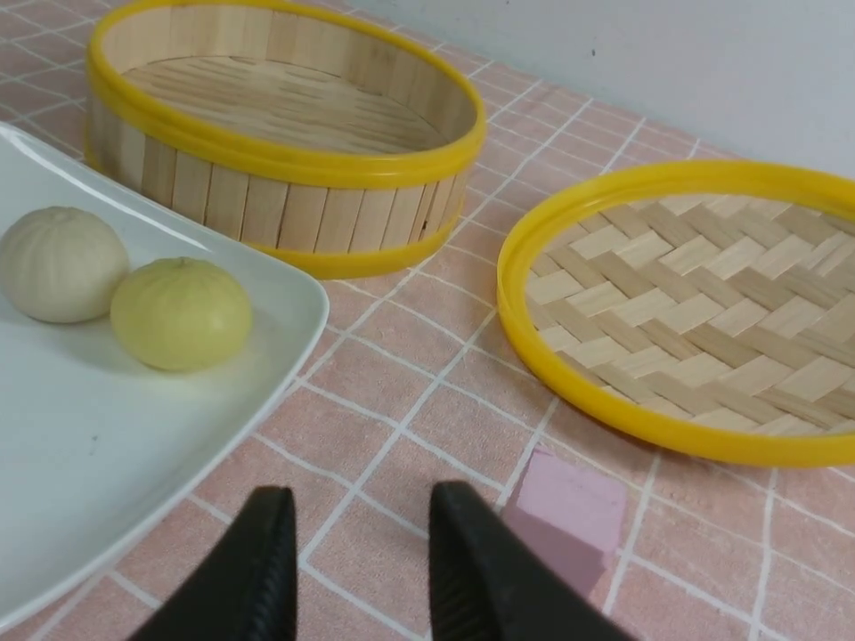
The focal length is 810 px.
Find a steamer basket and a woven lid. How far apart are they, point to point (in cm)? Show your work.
Steamer basket: at (286, 205), depth ≈ 38.6 cm
Woven lid: at (704, 302), depth ≈ 41.9 cm
Offset across the image ≈ 21.9 cm
Depth offset = 41.9 − 38.6 = 3.3 cm
Total distance = √(offset across the image² + depth offset²) = √(21.9² + 3.3²) = 22.1 cm
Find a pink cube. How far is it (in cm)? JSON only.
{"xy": [575, 516], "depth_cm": 26.6}
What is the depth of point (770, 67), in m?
0.65
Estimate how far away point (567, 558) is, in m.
0.26
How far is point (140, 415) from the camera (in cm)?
31.1
